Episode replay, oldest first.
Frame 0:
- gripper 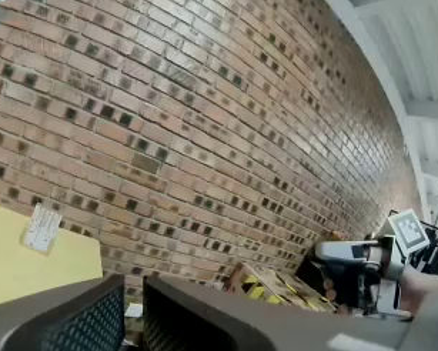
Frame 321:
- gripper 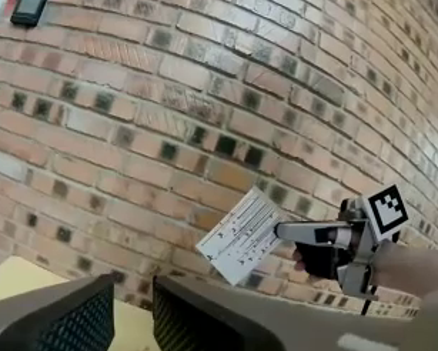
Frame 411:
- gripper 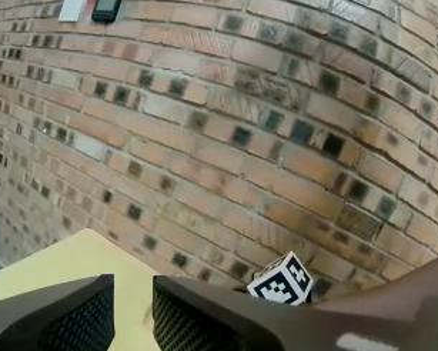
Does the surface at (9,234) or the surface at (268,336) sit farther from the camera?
surface at (9,234)
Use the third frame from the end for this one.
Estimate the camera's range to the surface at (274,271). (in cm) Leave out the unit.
141.2
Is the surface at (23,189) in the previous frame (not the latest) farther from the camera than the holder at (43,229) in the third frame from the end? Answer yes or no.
no
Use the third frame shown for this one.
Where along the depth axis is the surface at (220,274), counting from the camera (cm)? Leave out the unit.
57.5
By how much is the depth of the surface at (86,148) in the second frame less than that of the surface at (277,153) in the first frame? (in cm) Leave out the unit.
74.7
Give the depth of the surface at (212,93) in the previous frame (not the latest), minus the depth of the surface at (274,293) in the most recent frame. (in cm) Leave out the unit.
16.9
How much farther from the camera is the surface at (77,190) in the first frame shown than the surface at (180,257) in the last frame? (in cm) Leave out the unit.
9.9
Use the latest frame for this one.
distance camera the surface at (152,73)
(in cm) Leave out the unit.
51.1
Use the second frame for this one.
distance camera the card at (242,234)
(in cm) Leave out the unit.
35.8
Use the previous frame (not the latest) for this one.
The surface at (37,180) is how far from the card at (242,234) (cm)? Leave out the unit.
49.0
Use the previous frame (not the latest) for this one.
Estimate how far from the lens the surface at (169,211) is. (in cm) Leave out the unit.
51.2
